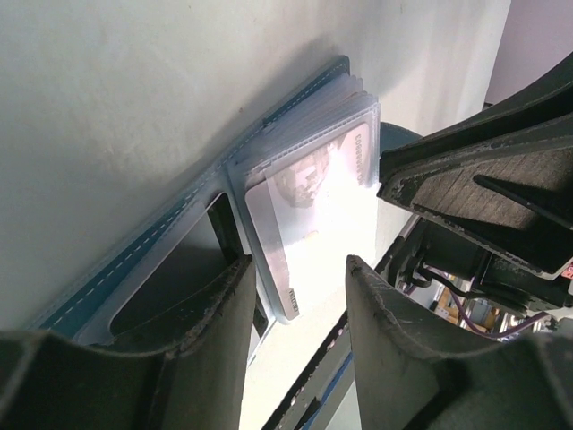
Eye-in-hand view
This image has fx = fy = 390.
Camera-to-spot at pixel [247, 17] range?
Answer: ~4.6 in
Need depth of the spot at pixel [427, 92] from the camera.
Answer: ~11.8 in
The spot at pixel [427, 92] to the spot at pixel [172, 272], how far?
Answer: ~10.2 in
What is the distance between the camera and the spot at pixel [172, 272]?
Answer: ~4.7 in
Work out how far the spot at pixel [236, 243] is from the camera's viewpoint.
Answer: ~5.5 in
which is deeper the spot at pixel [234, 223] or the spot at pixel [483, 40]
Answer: the spot at pixel [483, 40]
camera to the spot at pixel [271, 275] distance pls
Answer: ~6.0 in
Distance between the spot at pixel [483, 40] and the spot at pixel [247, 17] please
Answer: ~15.4 in
